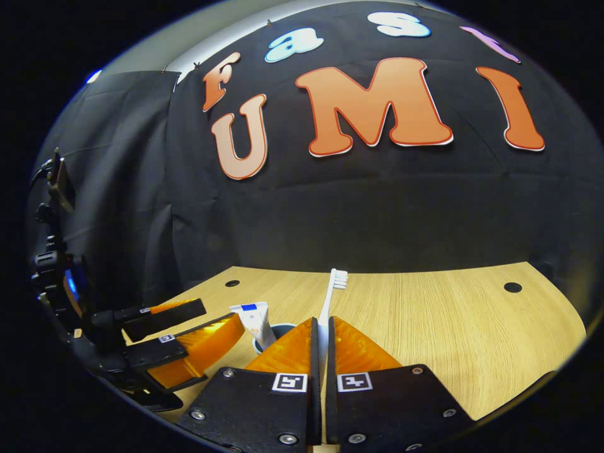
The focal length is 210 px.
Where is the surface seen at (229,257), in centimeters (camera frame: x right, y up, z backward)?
(-32.3, -15.2, -84.1)

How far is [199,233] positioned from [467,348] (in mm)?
962

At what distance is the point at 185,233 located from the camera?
2.686ft

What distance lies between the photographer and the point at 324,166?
1.616 feet

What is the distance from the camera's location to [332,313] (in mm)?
386

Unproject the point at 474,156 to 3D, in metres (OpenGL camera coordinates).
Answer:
(0.361, 0.177, -0.284)

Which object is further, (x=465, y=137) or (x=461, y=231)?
(x=461, y=231)

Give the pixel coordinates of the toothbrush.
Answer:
(329, 299)

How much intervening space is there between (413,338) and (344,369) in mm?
270

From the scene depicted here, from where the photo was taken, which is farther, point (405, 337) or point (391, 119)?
point (391, 119)

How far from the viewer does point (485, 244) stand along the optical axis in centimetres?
33.6

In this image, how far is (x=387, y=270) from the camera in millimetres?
505

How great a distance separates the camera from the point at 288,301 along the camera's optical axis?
0.47 metres

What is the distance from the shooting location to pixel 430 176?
36.5cm

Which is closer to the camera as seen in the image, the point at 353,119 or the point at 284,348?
the point at 284,348

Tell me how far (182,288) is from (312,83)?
109.2 centimetres

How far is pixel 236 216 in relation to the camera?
738 millimetres

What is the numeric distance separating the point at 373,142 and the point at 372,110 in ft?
0.30
